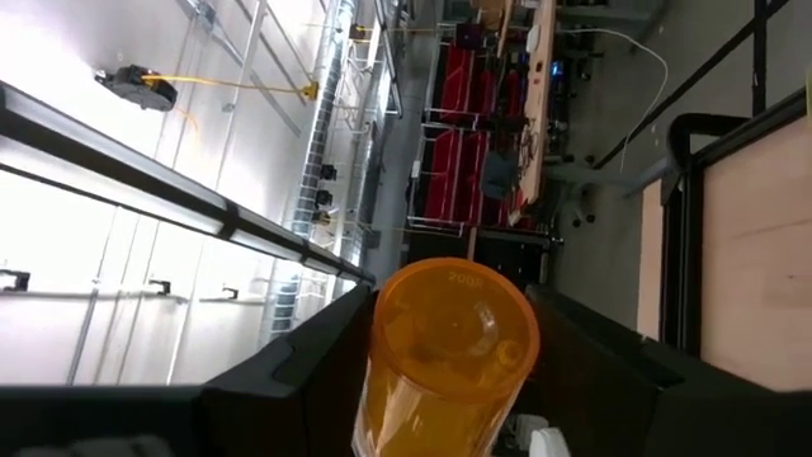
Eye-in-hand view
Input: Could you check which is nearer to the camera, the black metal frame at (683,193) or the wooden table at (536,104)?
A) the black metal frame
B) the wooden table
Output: A
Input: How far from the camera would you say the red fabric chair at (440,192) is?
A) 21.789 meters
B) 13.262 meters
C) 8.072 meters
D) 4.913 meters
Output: D
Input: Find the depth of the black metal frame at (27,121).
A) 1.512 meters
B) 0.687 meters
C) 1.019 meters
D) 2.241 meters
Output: C
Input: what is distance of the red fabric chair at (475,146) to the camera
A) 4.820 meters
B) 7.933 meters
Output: A
